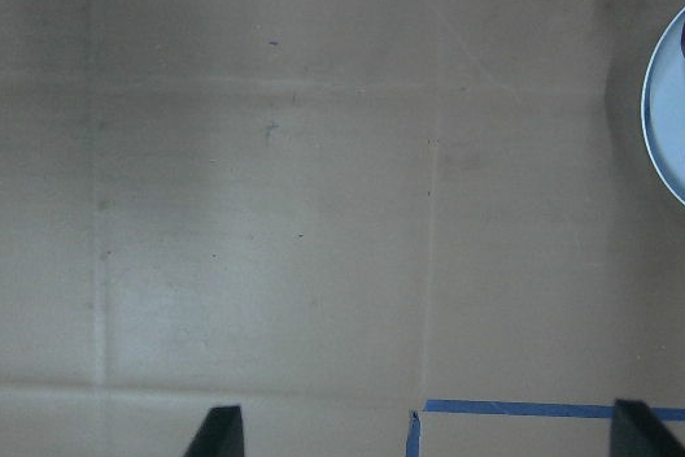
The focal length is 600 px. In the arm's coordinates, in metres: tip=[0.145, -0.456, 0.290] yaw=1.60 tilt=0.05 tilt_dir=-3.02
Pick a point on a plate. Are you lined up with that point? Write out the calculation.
Plate: pixel (680, 103)
Where the gripper would land: (400, 259)
Gap right in the image ≈ 0.201 m
Gap up in the image ≈ 0.110 m
Image right, in the arm's axes = (cos(yaw), sin(yaw)) = (cos(1.60), sin(1.60)) = (-0.029, 1.000)
Image up, in the arm's axes = (-sin(yaw), cos(yaw)) = (-1.000, -0.029)
Move = gap right × image right + gap up × image up = 0.201 × (-0.029, 1.000) + 0.110 × (-1.000, -0.029) = (-0.116, 0.198) m
Target = tip + move = (0.145, -0.456) + (-0.116, 0.198) = (0.029, -0.258) m
Length of the move = √((-0.116)² + 0.198²) = 0.229 m
Lined up (within 0.02 m)? 0.229 ≥ 0.02, so no
